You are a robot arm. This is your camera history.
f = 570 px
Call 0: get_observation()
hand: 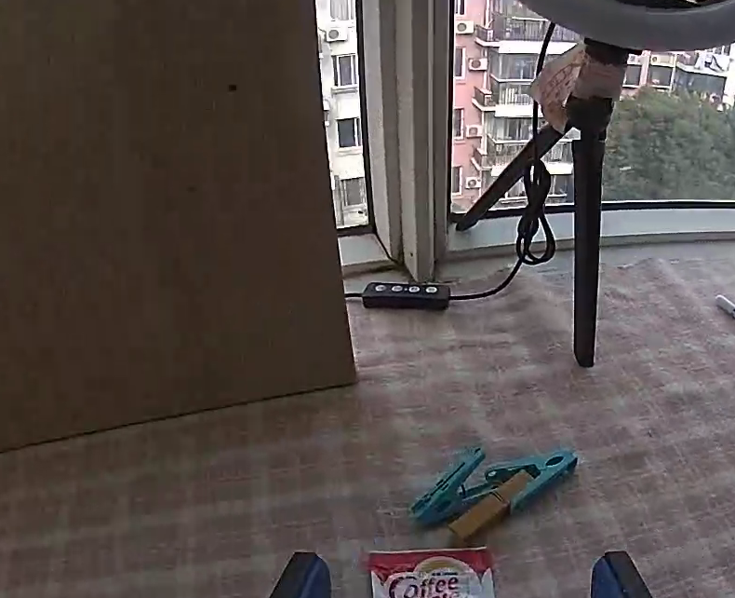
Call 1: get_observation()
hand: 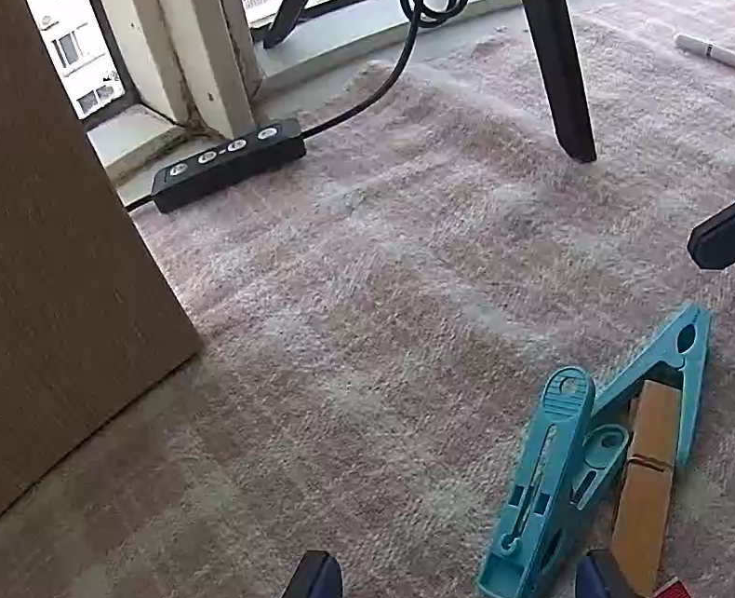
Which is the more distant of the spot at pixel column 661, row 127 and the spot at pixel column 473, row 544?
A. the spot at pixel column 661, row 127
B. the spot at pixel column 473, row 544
A. the spot at pixel column 661, row 127
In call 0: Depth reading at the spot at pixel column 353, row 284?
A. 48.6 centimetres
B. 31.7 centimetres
A. 48.6 centimetres
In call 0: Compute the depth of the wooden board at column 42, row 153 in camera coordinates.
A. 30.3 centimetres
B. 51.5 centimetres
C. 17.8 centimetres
A. 30.3 centimetres
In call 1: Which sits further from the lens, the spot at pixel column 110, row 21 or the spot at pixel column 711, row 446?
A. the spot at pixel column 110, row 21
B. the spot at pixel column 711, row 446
A. the spot at pixel column 110, row 21
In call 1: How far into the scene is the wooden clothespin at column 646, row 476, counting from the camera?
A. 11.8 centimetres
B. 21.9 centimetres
A. 11.8 centimetres
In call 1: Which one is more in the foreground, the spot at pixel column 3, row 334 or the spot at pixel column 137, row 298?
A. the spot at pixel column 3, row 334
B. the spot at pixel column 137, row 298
A. the spot at pixel column 3, row 334
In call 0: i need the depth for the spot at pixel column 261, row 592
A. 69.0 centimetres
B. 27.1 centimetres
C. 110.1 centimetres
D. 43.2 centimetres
B. 27.1 centimetres
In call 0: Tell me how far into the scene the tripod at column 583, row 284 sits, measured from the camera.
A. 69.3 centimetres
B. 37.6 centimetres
B. 37.6 centimetres
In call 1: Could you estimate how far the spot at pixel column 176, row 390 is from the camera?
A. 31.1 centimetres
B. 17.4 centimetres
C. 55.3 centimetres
B. 17.4 centimetres
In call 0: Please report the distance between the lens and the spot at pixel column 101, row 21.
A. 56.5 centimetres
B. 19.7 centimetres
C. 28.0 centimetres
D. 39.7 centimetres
C. 28.0 centimetres
